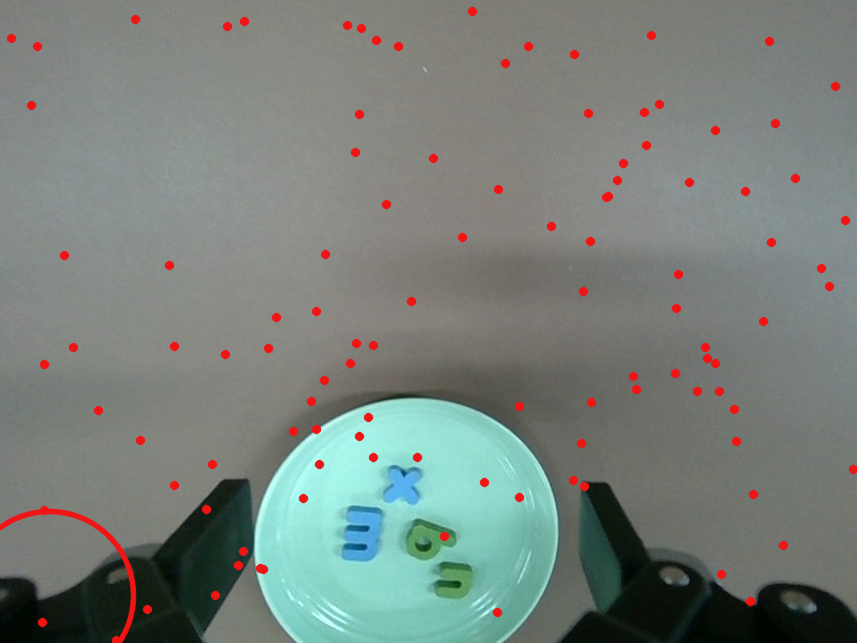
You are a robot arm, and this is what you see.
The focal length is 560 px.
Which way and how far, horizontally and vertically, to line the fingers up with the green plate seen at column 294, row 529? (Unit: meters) left by 0.096; down by 0.111
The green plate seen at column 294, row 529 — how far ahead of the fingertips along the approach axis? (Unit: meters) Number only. 0.206
